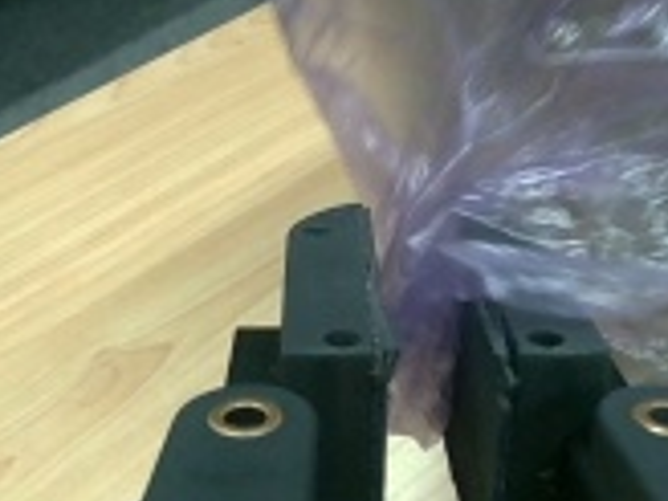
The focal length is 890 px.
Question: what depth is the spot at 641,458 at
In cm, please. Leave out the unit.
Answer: 6.6

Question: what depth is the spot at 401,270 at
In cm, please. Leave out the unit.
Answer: 9.5

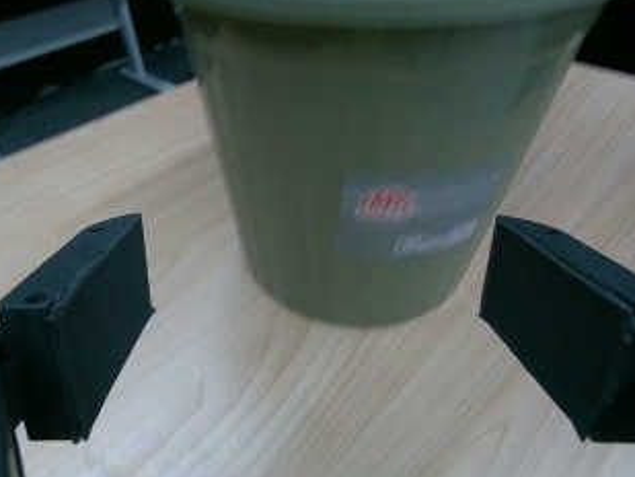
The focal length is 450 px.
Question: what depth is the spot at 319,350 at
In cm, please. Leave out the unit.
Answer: 26.9

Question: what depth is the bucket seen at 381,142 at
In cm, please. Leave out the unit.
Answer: 17.9

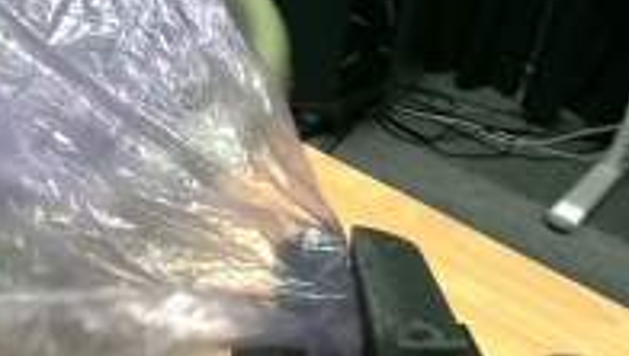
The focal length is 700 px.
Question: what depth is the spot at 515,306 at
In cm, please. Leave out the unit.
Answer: 40.3

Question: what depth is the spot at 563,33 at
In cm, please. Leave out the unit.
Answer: 197.5

